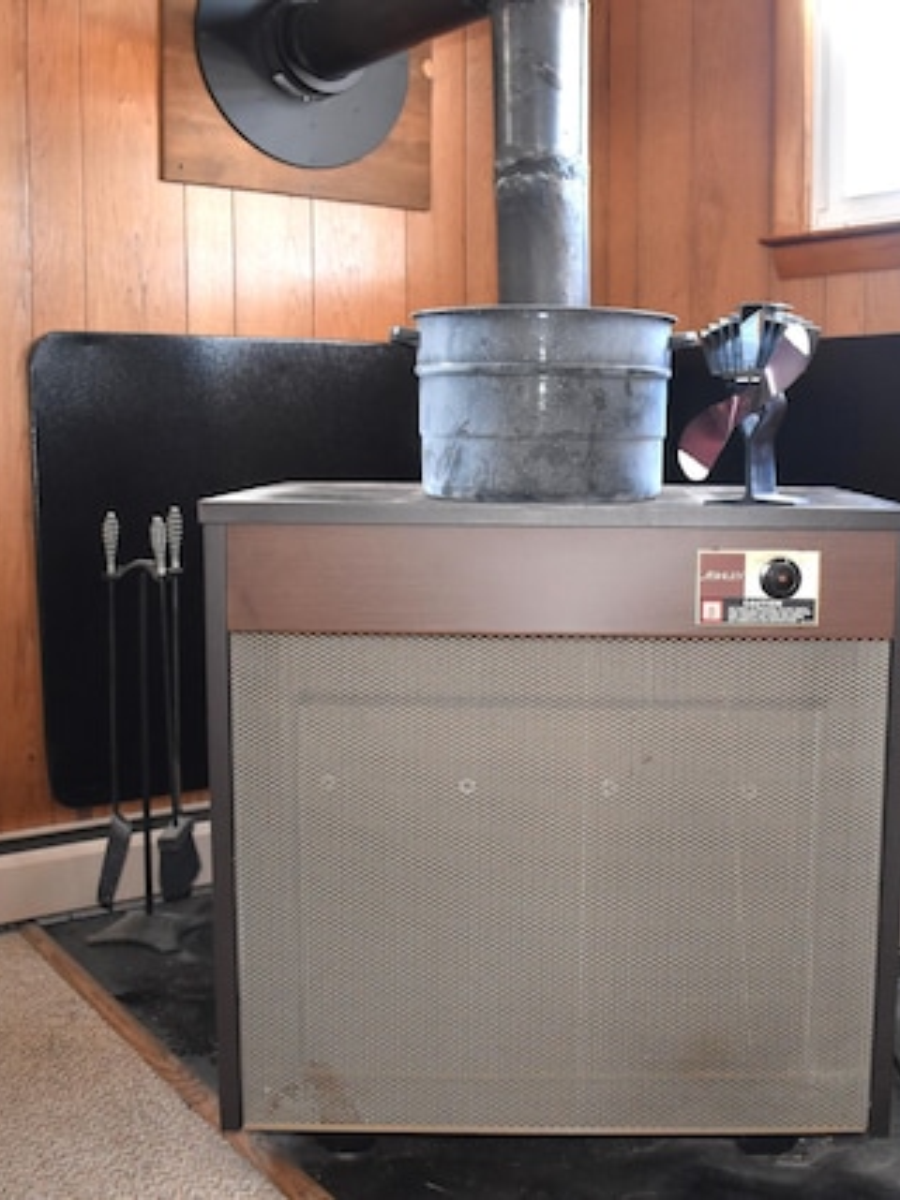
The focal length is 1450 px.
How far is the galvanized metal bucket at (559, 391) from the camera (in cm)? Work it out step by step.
Edge pixels: (418, 403), (667, 403)
Real size: about 27.7 cm
Size in the image = 667 - 418 = 249 px
Distance = focal length * real size / size in the image = 1450 * 27.7 / 249 = 161.3 cm
